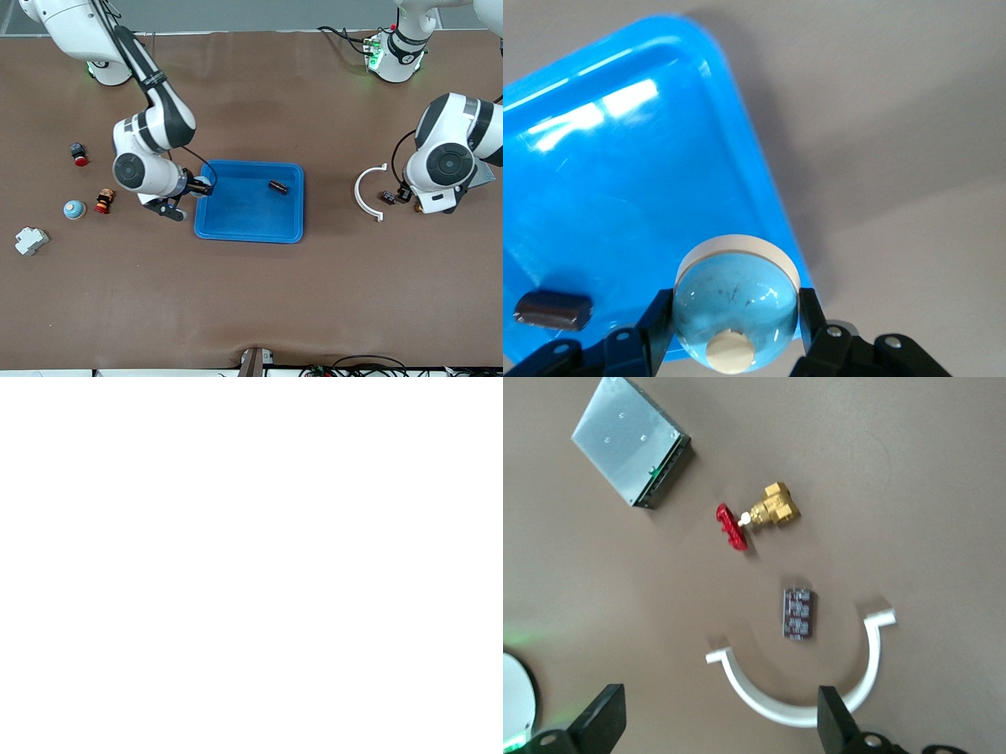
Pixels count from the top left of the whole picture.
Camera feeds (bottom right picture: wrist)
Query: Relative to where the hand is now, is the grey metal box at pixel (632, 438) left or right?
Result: left
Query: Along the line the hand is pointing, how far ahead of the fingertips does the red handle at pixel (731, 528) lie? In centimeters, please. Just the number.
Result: 15.9
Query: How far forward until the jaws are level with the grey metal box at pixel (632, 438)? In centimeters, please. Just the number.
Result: 21.3
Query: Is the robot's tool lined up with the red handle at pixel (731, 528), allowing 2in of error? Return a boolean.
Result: False
